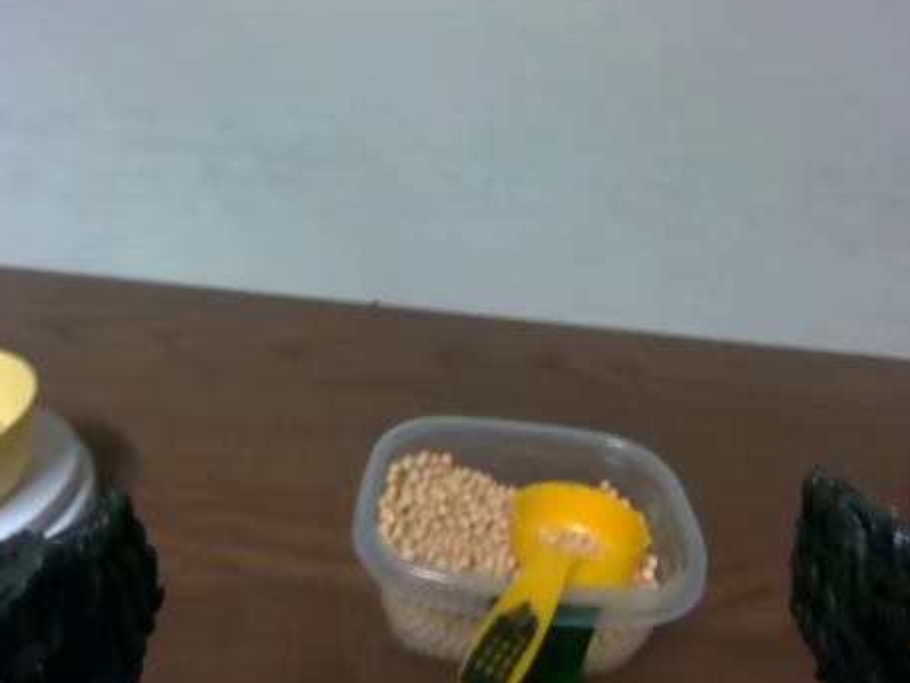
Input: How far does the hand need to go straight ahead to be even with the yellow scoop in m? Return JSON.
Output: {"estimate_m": 0.18}
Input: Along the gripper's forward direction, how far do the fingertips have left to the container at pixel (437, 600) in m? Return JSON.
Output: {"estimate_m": 0.12}
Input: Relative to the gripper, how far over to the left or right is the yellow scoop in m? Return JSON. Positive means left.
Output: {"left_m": -0.06}
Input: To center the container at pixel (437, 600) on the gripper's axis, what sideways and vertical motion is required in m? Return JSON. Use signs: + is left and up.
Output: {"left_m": 0.01, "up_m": -0.14}
